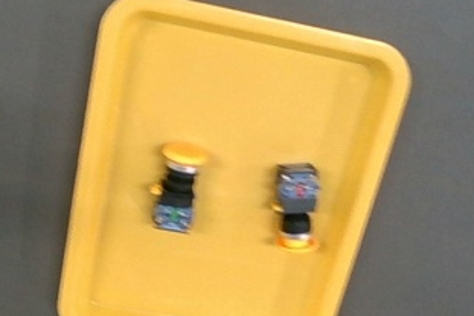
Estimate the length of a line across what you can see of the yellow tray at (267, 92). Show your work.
Physical size ≈ 26.6 cm
Edge pixels: (80, 158), (366, 218)
Apparent size = sqrt((366 - 80)^2 + (218 - 158)^2) = 292 px
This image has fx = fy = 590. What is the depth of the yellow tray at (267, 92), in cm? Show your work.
Distance from the camera = focal length * physical size / apparent size = 590 * 26.6 / 292 = 53.7 cm
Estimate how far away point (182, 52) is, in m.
0.518
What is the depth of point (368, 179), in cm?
53.0
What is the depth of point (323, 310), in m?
0.576
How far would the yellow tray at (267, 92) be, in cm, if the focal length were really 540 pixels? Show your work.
Distance from the camera = focal length * physical size / apparent size = 540 * 26.6 / 292 = 49.2 cm
